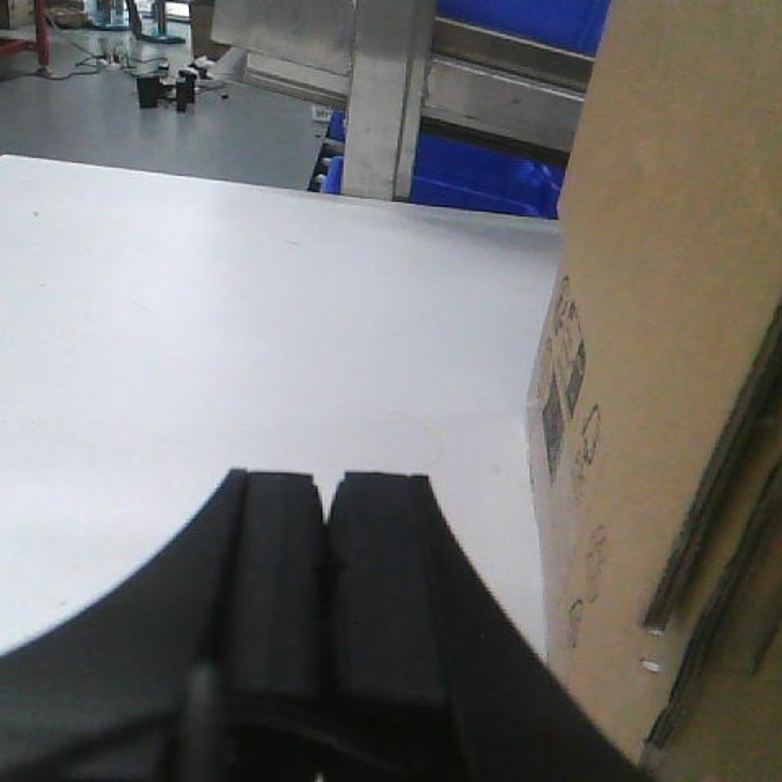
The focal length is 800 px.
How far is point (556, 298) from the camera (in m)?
0.359
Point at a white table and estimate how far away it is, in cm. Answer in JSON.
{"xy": [132, 360], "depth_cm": 46.5}
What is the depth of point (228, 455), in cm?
39.7
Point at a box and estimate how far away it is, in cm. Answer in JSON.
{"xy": [694, 326], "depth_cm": 17.0}
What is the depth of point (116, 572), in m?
0.324
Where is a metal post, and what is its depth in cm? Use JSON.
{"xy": [386, 100], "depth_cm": 70.8}
